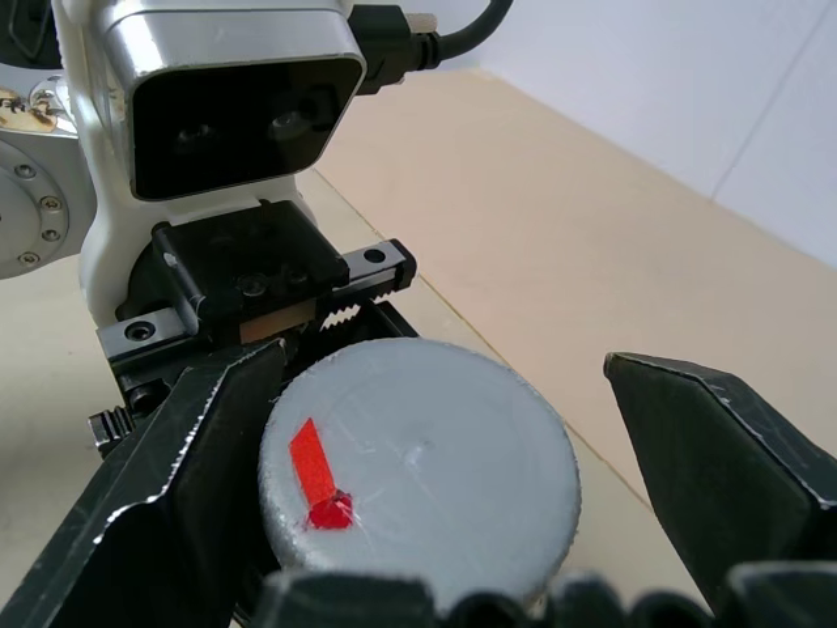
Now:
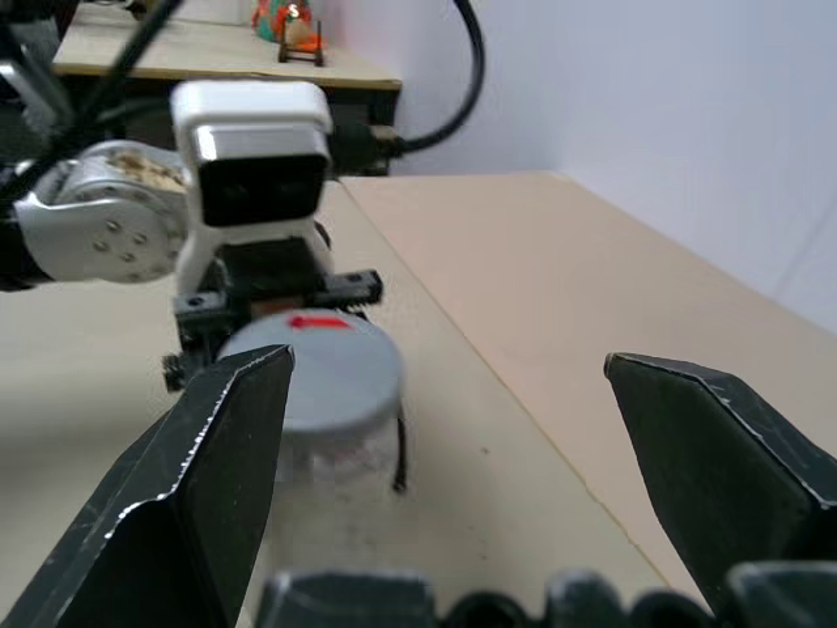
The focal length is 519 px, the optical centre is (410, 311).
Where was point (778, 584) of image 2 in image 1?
on the gripper
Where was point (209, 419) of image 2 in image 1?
on the gripper
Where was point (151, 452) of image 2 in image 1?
on the gripper
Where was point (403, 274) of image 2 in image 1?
[351, 207]
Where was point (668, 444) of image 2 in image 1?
on the gripper
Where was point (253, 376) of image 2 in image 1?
on the gripper
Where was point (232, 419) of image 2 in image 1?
on the gripper
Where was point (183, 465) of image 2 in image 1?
on the gripper
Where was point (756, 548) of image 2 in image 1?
on the gripper
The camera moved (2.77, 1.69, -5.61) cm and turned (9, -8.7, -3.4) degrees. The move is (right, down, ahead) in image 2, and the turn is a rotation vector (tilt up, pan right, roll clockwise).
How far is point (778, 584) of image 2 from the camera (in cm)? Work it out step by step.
Match in image 1: it moves with the camera, so can't triangulate
Depth ≈ 5.1 cm
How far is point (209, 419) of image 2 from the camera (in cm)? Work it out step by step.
Match in image 1: it moves with the camera, so can't triangulate
Depth ≈ 6.7 cm
